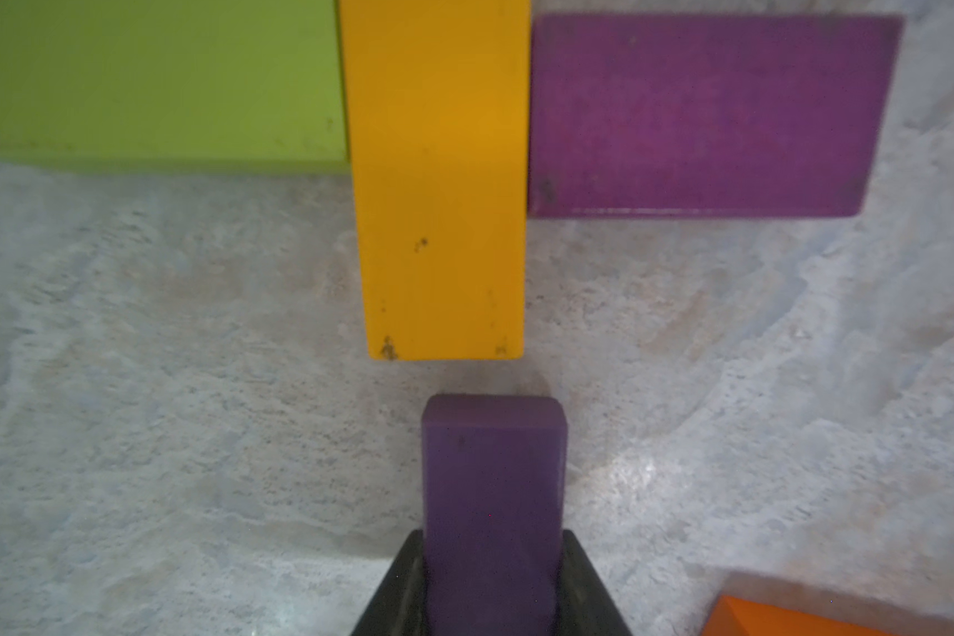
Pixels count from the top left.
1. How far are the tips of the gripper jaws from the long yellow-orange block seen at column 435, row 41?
Something like 10 cm.
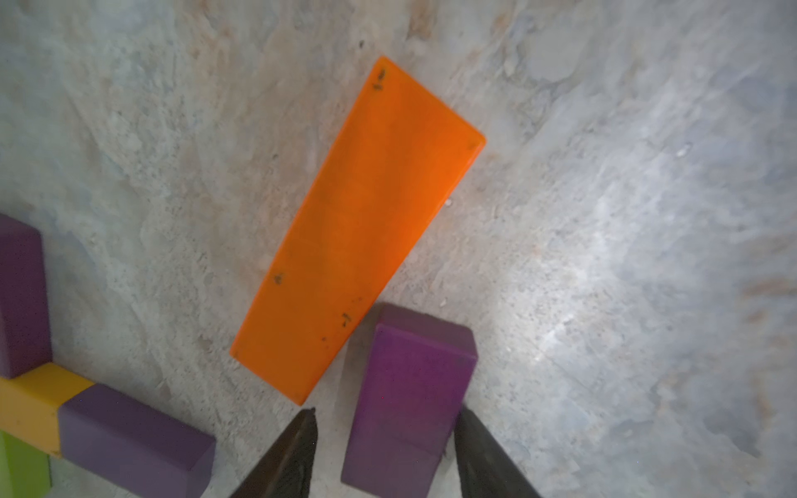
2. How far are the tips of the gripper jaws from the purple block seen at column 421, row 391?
Something like 3 cm.
